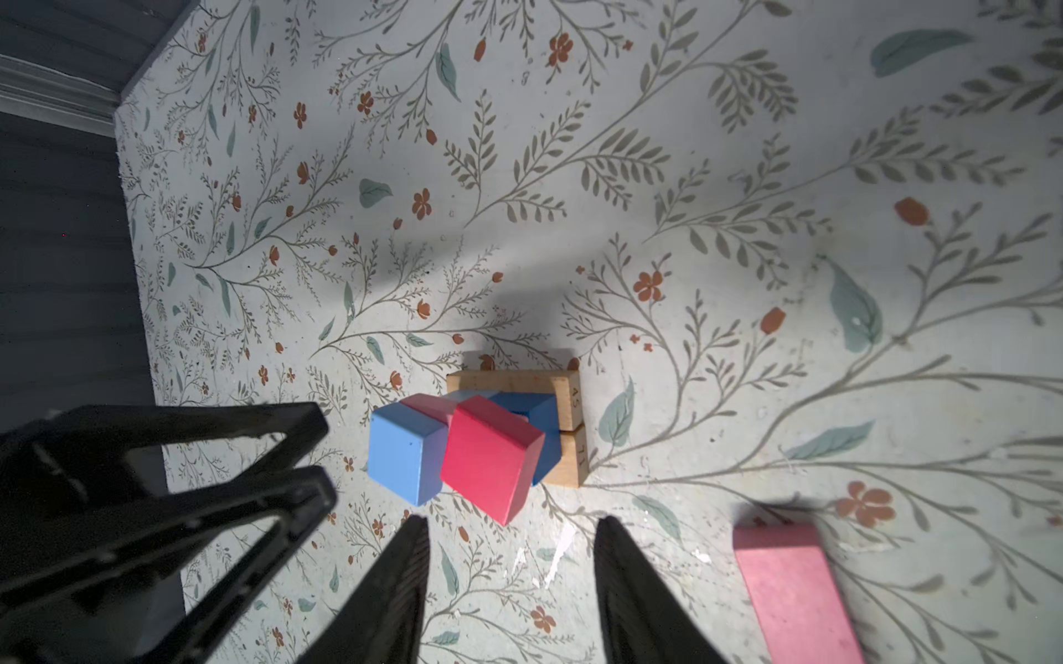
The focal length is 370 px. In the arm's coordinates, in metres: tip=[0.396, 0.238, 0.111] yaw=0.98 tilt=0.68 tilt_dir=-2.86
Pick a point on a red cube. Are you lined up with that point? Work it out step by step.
Red cube: pixel (489, 454)
Going straight down, the gripper lands at: (617, 426)
Gap right in the picture ≈ -0.022 m
Gap up in the picture ≈ 0.008 m (measured in the arm's xy plane; from this camera angle, the point appears below the landing spot)
Picture right, in the arm's axes = (cos(yaw), sin(yaw)) = (cos(0.98), sin(0.98)) = (0.557, 0.830)
Picture up, in the arm's axes = (-sin(yaw), cos(yaw)) = (-0.830, 0.557)
Move = gap right × picture right + gap up × picture up = -0.022 × (0.557, 0.830) + 0.008 × (-0.830, 0.557) = (-0.019, -0.014) m
Target = tip + move = (0.396, 0.238) + (-0.019, -0.014) = (0.377, 0.224) m
Distance to move = √((-0.019)² + (-0.014)²) = 0.024 m
Lined up (within 0.02 m)? 0.024 ≥ 0.02, so no
